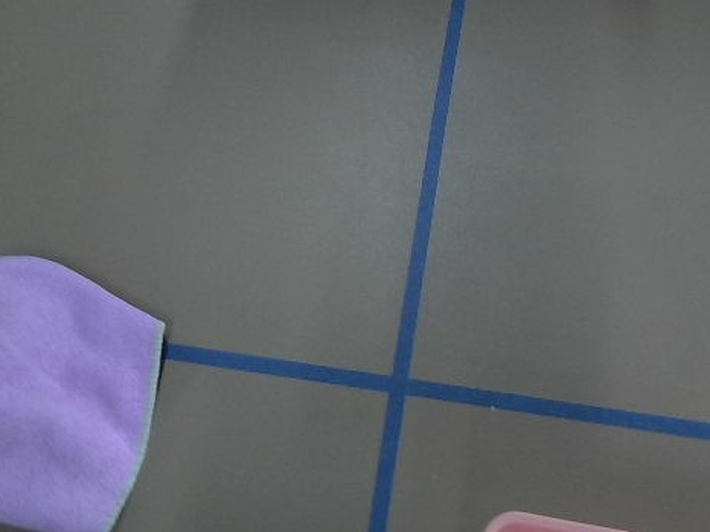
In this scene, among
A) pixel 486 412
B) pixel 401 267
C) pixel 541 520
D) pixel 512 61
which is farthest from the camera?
pixel 512 61

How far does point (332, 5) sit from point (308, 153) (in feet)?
0.417

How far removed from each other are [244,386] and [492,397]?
14.8cm

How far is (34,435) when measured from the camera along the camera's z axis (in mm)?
383

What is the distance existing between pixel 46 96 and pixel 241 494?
30.9cm

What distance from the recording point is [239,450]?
0.407 meters

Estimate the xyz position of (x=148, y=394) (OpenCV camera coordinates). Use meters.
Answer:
(-0.121, 0.075, 0.417)

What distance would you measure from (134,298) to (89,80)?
0.563 feet

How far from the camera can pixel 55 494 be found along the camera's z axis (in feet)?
1.261

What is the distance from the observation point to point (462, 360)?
42.2 centimetres

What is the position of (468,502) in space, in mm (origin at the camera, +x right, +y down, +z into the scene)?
(64, 134, 390)

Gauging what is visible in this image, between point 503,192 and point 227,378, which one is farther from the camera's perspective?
point 503,192

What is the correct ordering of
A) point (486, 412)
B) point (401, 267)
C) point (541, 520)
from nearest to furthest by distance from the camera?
point (541, 520) < point (486, 412) < point (401, 267)

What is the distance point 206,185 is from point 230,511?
0.210 meters

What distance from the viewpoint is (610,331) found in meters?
0.425

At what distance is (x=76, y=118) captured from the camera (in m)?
0.501

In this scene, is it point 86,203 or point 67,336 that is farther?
point 86,203

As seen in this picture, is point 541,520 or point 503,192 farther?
point 503,192

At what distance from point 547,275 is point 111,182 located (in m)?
0.292

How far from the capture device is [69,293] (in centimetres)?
43.3

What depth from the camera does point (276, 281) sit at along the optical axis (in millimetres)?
448

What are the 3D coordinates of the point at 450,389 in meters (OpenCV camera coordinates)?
(0.057, 0.074, 0.416)

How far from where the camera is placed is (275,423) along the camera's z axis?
0.412m
